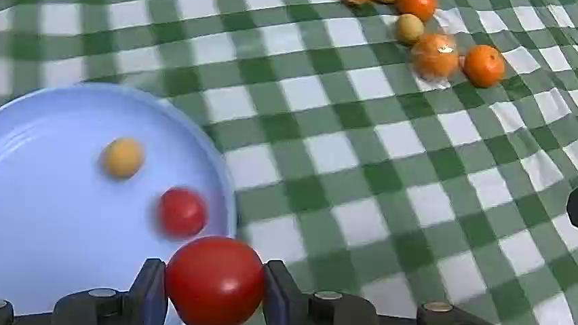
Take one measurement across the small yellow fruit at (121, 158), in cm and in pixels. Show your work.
True size ~ 3.1 cm
Edge pixels: (106, 174), (138, 142)
Size in pixels = sqrt((138 - 106)**2 + (174 - 142)**2) = 45 px
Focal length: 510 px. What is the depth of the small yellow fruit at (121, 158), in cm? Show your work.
Distance from the camera = focal length * true size / size in pixels = 510 * 3.1 / 45 = 35.1 cm
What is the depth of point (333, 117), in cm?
38.3
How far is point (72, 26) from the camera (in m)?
0.413
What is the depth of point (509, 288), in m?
0.309
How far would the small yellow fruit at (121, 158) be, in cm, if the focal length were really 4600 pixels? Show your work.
Distance from the camera = focal length * true size / size in pixels = 4600 * 3.1 / 45 = 316.9 cm
